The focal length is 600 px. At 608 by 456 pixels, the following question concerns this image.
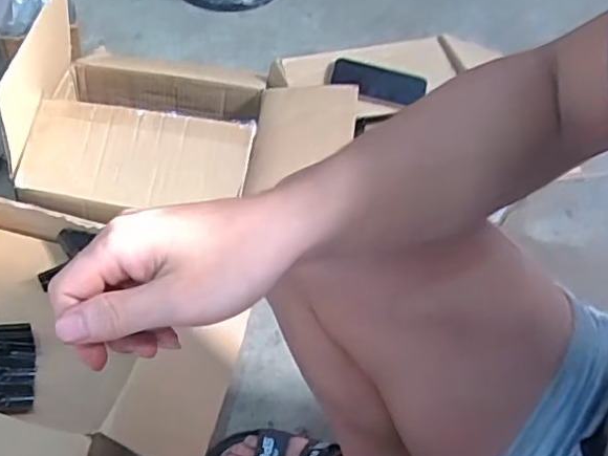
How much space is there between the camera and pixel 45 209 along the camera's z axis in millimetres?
764

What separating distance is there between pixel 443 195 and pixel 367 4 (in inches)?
47.23

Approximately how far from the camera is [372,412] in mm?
538

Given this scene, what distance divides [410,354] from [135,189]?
473 mm

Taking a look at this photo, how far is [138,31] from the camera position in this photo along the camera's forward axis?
1248 millimetres

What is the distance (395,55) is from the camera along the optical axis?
3.527 feet

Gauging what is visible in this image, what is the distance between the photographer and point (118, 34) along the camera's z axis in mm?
1222

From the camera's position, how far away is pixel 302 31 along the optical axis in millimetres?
1345

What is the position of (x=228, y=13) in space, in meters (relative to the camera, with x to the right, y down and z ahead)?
(-0.173, -0.442, 1.341)

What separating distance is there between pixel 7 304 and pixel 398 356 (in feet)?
1.687

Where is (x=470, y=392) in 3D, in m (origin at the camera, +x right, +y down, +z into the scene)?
(0.119, 0.126, 0.483)

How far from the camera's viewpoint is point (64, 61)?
0.920 m

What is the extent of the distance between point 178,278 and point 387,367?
225mm

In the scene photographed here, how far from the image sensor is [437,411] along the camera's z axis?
0.483m

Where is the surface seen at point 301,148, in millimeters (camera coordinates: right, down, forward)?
(-13, -109, 909)

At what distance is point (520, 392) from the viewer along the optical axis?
19.37 inches

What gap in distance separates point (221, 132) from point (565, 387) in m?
0.511

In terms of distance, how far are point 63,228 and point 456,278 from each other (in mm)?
539
